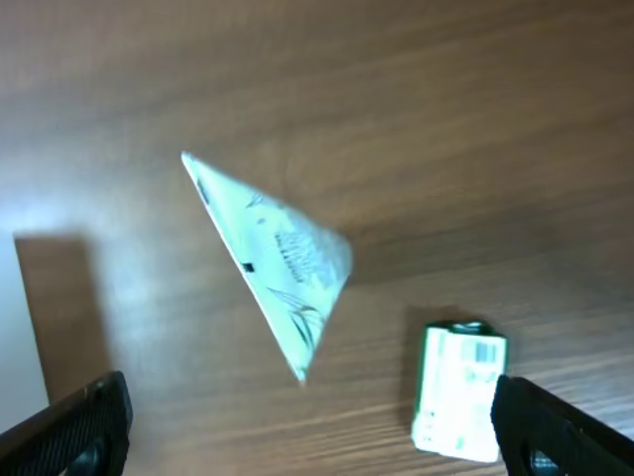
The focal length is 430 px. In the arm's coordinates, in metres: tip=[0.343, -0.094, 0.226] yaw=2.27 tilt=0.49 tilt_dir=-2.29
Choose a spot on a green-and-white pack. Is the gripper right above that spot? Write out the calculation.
Green-and-white pack: at (461, 394)
Going straight down, the gripper lands at: (347, 301)
Error right in the image ≈ 0.080 m
Error up in the image ≈ -0.061 m
Image right, in the arm's axes = (cos(yaw), sin(yaw)) = (cos(2.27), sin(2.27)) = (-0.644, 0.765)
Image up, in the arm's axes = (-sin(yaw), cos(yaw)) = (-0.765, -0.644)
Move = error right × image right + error up × image up = 0.080 × (-0.644, 0.765) + (-0.061) × (-0.765, -0.644) = (-0.005, 0.100) m
Target = tip + move = (0.343, -0.094) + (-0.005, 0.100) = (0.338, 0.006) m
Distance to move = √((-0.005)² + 0.100²) = 0.100 m
Lined up (within 0.02 m)? 0.100 ≥ 0.02, so no
